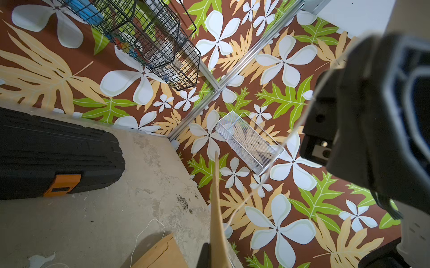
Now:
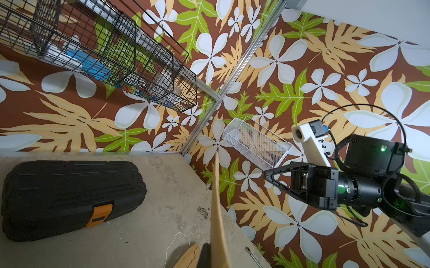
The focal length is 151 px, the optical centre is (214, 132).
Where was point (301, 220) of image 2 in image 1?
[281, 225]
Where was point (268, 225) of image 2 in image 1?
[246, 225]
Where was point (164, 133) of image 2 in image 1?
[154, 113]
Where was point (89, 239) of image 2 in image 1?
[45, 211]
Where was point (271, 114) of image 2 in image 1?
[268, 114]
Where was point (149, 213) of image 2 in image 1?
[123, 193]
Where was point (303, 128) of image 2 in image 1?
moved
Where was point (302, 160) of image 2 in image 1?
[291, 166]
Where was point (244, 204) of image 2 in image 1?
[226, 201]
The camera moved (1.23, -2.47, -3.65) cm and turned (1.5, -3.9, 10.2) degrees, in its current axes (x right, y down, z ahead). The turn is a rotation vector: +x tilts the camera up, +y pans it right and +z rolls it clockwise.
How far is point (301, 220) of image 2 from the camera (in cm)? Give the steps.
In image 1: (281, 225)
Lens distortion: small, but non-square pixels can throw off triangulation
Estimated depth ≈ 60.5 cm
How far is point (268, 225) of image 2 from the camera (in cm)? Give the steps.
In image 1: (246, 225)
Lens distortion: small, but non-square pixels can throw off triangulation
Estimated depth ≈ 66.2 cm
